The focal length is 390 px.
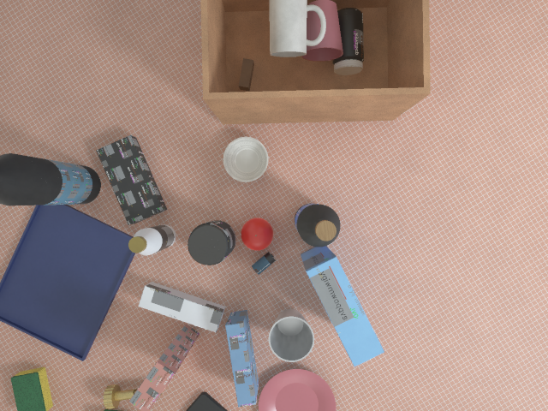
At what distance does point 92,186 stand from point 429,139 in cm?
74.7

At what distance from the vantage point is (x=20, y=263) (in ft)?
2.919

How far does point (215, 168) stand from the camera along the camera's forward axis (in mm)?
880

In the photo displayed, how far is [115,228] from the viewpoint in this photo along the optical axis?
2.903 feet

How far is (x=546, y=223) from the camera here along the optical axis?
0.865 metres

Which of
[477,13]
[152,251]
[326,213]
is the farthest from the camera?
[477,13]

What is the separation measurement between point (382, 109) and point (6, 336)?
96.8cm

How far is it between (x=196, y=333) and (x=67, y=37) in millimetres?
729

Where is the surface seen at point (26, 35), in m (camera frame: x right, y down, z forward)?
(-0.560, -0.385, 0.885)

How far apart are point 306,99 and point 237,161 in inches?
10.14

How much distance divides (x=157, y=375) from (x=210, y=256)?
228 millimetres

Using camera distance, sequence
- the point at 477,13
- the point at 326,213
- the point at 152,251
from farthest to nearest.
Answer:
the point at 477,13
the point at 152,251
the point at 326,213

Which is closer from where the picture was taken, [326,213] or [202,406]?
[326,213]

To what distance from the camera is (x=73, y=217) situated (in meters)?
0.886

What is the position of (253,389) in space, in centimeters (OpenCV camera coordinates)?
(-4.2, 37.2, 79.0)

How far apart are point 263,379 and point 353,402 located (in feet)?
0.684

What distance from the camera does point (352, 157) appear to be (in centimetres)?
87.3

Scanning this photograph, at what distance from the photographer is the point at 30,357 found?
0.896 metres

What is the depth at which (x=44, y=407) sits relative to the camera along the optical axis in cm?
86.4

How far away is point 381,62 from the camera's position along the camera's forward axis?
0.865 meters

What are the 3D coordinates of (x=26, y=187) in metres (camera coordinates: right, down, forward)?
(-0.406, -0.030, 0.642)

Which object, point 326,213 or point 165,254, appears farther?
point 165,254
